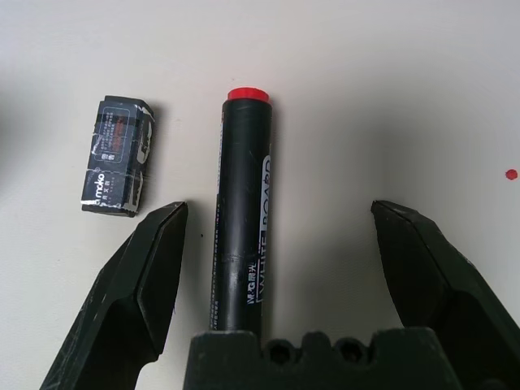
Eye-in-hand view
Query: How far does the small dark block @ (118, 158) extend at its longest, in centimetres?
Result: approximately 4.3 cm
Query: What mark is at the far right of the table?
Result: There is a small red spot on the pale surface there.
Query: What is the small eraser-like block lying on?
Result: a pale tabletop
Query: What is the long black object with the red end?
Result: It is a whiteboard marker.
